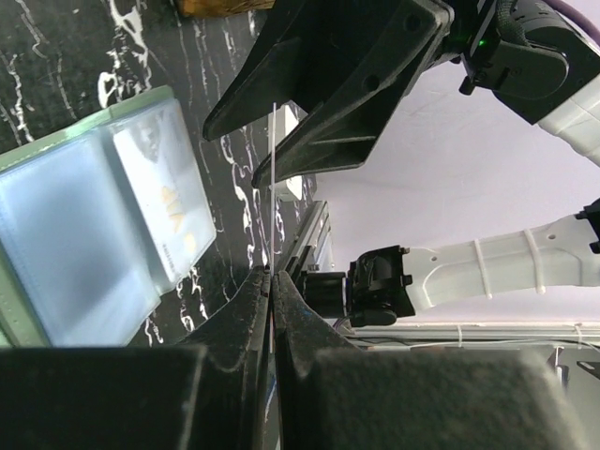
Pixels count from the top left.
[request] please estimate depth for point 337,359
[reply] 1.3 inches.
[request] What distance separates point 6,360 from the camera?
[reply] 1.2 inches.
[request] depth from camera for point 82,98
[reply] 7.2 inches.
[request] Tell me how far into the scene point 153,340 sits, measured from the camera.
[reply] 8.8 inches.
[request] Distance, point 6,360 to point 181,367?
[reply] 0.6 inches.
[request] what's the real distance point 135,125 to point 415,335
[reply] 30.6 inches.
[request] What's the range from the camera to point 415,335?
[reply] 33.3 inches.
